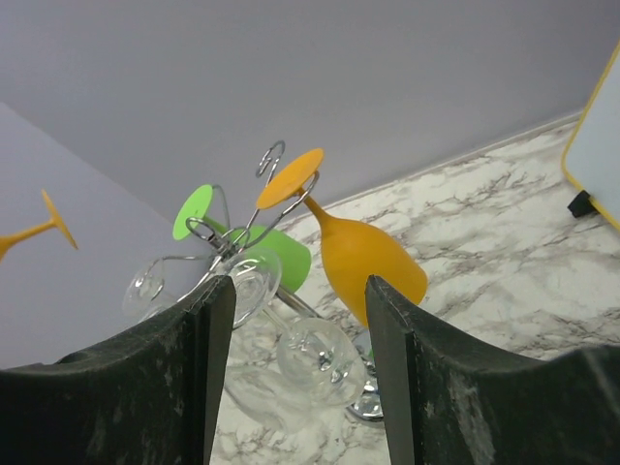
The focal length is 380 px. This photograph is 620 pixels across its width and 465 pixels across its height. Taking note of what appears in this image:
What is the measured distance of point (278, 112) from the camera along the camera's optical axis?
0.729 meters

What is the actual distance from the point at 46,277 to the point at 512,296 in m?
0.881

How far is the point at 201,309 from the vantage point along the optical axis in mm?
106

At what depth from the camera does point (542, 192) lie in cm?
57.0

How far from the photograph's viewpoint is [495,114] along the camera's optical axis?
66.2cm

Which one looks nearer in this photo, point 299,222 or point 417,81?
point 417,81

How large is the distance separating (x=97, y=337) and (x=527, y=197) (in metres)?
0.900

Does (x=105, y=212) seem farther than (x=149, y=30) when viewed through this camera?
Yes

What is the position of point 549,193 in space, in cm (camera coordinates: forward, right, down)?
(56.2, 35.4, -6.3)

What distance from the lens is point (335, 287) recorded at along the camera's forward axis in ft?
1.142

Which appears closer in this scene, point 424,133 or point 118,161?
point 424,133

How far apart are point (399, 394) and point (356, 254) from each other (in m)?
0.244

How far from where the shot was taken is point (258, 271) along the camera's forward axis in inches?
11.17

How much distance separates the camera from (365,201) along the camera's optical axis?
82.5cm

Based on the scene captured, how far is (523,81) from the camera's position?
609 mm

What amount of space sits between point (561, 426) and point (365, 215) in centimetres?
76.8

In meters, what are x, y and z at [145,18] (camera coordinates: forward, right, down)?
(0.620, -0.276, -0.358)
